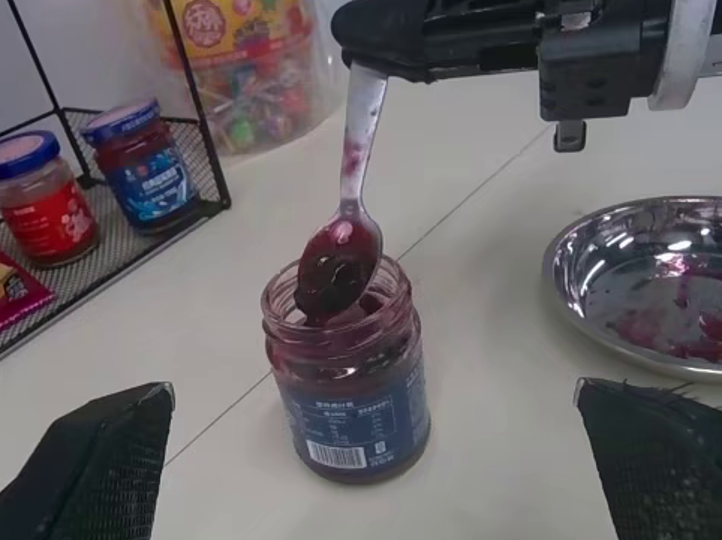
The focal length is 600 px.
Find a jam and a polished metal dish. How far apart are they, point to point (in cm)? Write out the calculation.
Jam: at (349, 371), depth ≈ 19.9 cm
Polished metal dish: at (689, 284), depth ≈ 28.4 cm
Offset across the image ≈ 17.1 cm
Depth offset = 28.4 − 19.9 = 8.5 cm
Straight-line distance = √(offset across the image² + depth offset²) = √(17.1² + 8.5²) = 19.1 cm
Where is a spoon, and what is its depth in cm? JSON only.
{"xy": [343, 252], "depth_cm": 19.8}
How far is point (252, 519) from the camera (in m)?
0.24
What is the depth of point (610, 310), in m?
0.28
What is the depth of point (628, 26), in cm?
16.0
